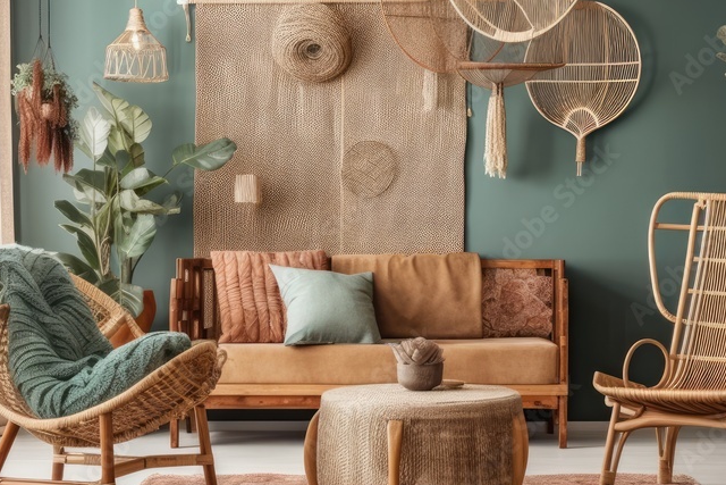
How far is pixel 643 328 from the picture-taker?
229 inches

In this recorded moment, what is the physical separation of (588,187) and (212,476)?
2773 mm

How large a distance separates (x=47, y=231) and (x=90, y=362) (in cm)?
235

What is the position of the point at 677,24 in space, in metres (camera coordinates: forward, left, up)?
(5.80, -1.61, 1.11)

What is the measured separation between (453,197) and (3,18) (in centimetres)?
239

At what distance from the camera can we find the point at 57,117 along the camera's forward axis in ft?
17.6

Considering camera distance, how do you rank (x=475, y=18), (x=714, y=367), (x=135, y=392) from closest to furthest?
(x=135, y=392) → (x=714, y=367) → (x=475, y=18)

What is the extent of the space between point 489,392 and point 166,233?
271 centimetres

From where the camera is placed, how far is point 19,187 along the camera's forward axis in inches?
237

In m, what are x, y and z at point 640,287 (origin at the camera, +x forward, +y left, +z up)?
(5.83, -1.42, -0.23)

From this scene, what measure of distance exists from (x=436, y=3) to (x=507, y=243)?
1260 mm

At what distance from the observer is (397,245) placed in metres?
5.89

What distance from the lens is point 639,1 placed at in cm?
581

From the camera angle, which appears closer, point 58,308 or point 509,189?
point 58,308

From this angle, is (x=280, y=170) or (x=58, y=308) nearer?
(x=58, y=308)

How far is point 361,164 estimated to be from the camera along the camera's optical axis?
19.4 ft

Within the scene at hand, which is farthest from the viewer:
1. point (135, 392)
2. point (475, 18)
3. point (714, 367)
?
point (475, 18)

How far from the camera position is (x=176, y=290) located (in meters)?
5.38

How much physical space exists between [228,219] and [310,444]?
7.69ft

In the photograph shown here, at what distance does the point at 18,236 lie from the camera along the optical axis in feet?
19.7

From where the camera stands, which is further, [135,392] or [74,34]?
[74,34]

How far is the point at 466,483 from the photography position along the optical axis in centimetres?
348

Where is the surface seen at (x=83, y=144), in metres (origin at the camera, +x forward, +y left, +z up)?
(5.60, 1.34, 0.47)
